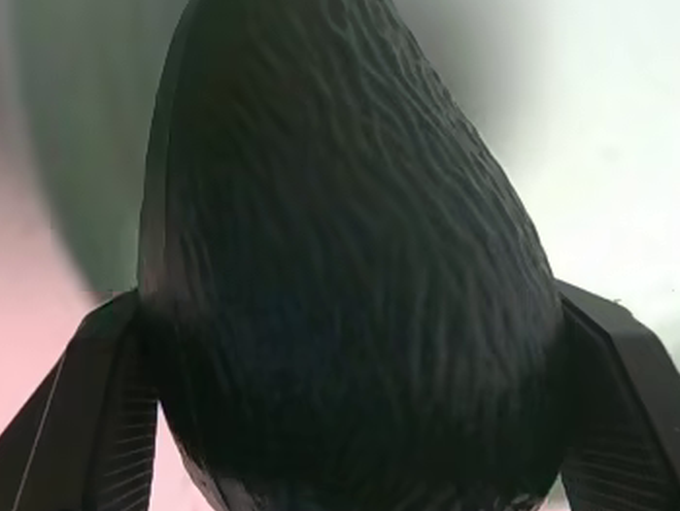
**From this vantage point, how far off is the spot at pixel (440, 342), in mm?**
88

**In this picture, how far from the camera is the avocado at (348, 261), in mm?**
86

**How distant is the avocado at (348, 261) from the spot at pixel (576, 80), in mm?**
89

